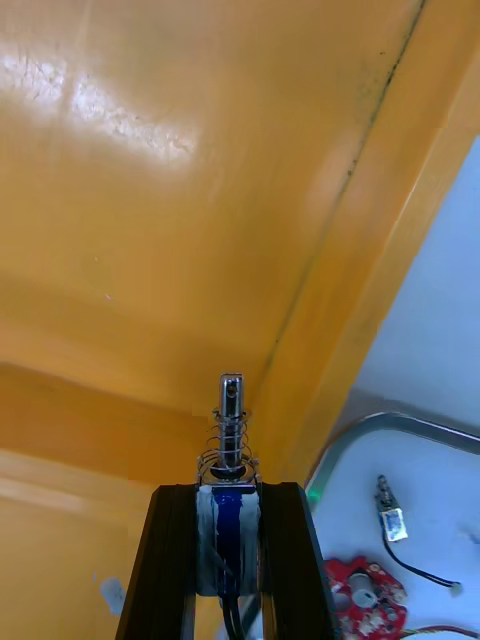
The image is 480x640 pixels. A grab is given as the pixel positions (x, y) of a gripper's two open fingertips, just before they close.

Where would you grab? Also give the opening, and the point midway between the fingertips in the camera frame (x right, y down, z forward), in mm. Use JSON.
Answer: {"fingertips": [[362, 517], [410, 504]], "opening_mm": 36, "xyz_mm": [113, 146, 283]}

